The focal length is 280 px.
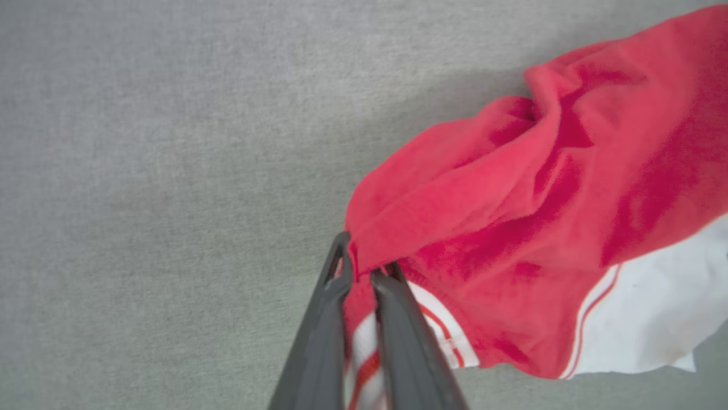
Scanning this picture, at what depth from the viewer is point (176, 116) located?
158mm

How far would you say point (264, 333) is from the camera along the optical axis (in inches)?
6.26

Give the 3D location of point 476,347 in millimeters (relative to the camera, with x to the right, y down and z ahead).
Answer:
(67, 88, 163)

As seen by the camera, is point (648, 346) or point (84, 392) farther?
point (648, 346)

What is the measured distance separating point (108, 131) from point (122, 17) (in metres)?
0.071

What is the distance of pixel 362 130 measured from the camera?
0.166 metres

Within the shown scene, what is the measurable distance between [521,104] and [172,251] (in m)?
0.219

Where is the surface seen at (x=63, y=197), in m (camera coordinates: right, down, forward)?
(-0.169, 0.000, 0.150)

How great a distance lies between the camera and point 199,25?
163 mm

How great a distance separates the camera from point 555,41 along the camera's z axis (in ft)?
0.599

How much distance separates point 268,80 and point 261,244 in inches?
3.74

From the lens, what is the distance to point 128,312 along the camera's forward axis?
0.495ft

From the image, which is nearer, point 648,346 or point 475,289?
point 475,289

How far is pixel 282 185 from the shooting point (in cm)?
16.0

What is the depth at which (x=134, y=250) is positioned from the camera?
5.97 inches

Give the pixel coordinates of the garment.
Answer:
(511, 216)

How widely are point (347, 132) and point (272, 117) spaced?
0.146ft
